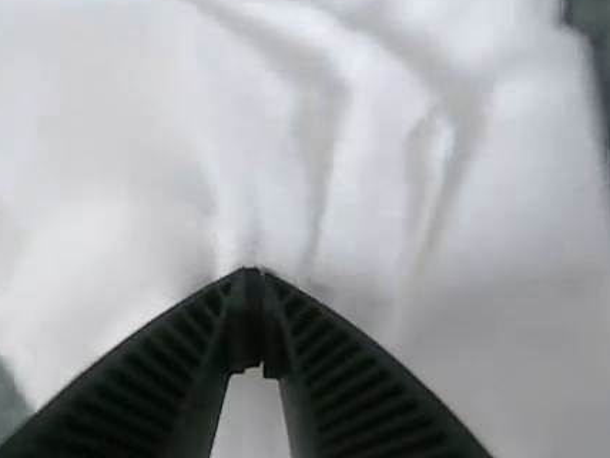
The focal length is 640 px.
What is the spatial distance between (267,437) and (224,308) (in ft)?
0.126

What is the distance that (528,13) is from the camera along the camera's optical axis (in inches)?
4.30

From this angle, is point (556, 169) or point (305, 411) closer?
point (305, 411)

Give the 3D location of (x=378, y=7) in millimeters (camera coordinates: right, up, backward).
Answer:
(13, 38, -108)

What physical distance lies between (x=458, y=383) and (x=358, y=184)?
5.0 cm

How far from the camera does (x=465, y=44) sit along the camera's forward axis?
0.109 metres

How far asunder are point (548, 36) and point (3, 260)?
11.1 centimetres

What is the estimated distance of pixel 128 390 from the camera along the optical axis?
0.321 ft

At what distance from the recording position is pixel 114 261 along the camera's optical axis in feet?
0.420

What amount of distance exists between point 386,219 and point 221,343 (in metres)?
0.038

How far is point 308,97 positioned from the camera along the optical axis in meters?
0.114

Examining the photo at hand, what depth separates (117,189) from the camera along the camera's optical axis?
0.404 ft

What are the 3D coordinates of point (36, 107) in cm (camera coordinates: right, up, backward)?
(-4.9, 2.2, -11.7)

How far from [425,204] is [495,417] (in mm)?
54

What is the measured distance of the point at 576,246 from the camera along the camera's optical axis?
127 mm

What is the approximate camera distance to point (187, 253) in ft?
0.417

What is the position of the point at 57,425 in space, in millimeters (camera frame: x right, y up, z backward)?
(-34, -27, -90)

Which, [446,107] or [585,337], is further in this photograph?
[585,337]

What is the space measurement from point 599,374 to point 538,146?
5.6 centimetres

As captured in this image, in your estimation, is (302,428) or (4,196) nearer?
(302,428)

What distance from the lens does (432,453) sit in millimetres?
89
